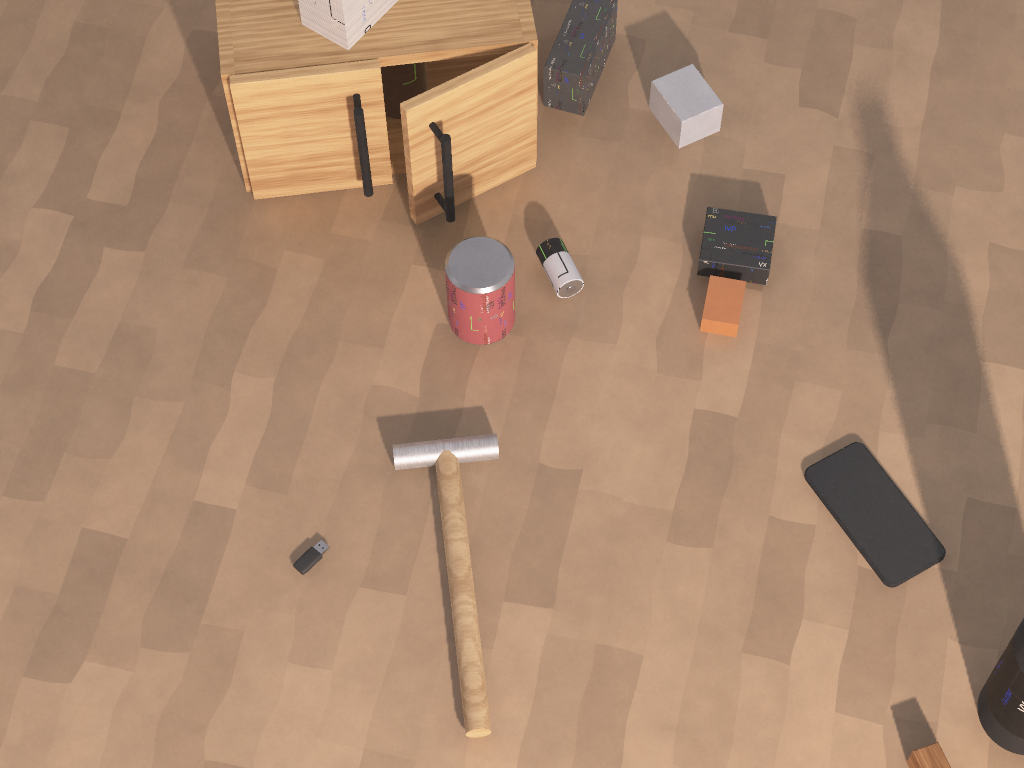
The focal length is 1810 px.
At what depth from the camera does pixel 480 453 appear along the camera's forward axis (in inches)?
74.88

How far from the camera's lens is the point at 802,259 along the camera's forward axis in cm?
205.0

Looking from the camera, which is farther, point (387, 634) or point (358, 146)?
point (358, 146)

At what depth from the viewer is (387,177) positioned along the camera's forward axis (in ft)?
6.870

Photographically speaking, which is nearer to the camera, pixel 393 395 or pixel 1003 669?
pixel 1003 669

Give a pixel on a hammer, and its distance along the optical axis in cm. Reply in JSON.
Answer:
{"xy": [458, 559], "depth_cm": 183.5}

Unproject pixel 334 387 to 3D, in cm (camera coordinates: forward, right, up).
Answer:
(196.9, -19.3, -0.4)

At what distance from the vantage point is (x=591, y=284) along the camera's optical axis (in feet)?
6.677

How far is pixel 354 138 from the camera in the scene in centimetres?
202.5

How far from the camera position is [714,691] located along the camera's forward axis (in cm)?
178.8

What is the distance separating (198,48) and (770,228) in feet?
2.413

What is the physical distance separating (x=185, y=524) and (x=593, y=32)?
75.0 centimetres

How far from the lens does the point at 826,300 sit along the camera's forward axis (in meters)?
2.022

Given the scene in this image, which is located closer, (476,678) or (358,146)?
(476,678)

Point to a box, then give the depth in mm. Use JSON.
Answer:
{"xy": [737, 245], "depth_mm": 2023}

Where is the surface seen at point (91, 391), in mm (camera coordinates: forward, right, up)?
(1969, -456, -8)

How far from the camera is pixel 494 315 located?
1945mm

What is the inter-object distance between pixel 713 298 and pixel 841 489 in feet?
0.849

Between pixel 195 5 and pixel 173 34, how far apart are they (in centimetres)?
5.2
